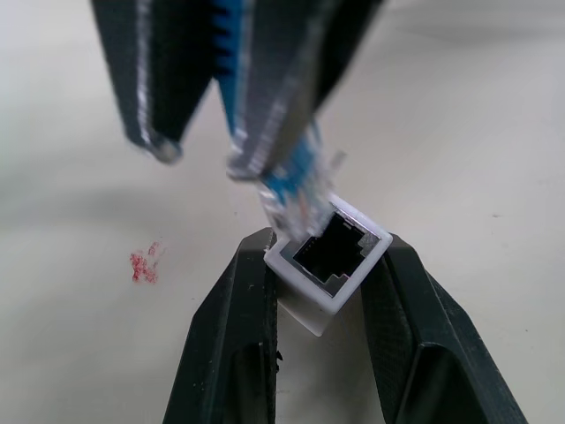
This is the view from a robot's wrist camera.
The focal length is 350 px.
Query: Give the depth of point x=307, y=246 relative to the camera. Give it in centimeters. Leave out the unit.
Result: 7.7
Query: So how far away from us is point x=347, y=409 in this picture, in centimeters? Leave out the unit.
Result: 8.0
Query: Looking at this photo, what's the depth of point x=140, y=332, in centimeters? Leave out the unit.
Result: 9.0
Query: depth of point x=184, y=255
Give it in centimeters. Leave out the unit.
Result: 10.3
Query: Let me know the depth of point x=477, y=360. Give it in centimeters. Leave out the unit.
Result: 5.7
